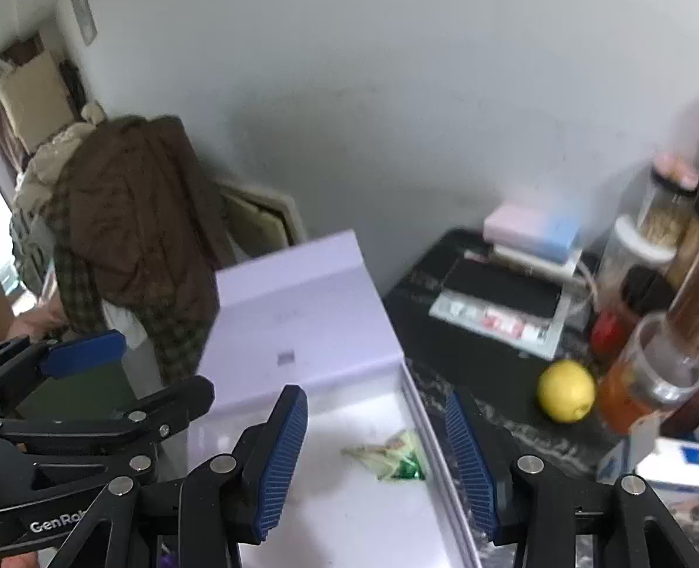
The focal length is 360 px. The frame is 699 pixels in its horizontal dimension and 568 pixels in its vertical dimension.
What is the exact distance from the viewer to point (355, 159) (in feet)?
1.991

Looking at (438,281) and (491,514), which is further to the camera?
(438,281)

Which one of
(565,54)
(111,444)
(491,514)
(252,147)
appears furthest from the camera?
(252,147)

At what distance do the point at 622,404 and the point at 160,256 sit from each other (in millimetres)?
850

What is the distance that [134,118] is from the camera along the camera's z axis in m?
0.691

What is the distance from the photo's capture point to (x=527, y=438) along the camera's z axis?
0.288 m

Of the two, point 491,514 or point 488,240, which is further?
point 488,240

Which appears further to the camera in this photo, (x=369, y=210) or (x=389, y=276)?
(x=389, y=276)

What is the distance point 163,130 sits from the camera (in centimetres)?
71.3

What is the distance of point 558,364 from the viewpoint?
28.8 cm

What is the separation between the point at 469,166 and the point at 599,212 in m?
0.187

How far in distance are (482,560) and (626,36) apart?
49.9 centimetres

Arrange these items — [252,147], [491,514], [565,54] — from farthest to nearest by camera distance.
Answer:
[252,147], [565,54], [491,514]

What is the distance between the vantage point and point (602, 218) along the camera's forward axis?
14.03 inches

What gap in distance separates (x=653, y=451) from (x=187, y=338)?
2.854 feet

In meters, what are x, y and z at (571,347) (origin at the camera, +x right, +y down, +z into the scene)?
(0.244, 0.069, 0.341)

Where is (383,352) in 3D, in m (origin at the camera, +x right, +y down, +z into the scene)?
(0.031, 0.063, 0.325)

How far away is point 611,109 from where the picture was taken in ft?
0.888

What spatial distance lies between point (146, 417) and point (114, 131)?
0.796 metres

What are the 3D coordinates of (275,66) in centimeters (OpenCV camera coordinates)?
(-14.4, -40.3, 57.5)

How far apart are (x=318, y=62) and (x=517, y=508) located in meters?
0.614

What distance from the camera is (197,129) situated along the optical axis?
0.948 meters

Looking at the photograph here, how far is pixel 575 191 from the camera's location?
365 mm
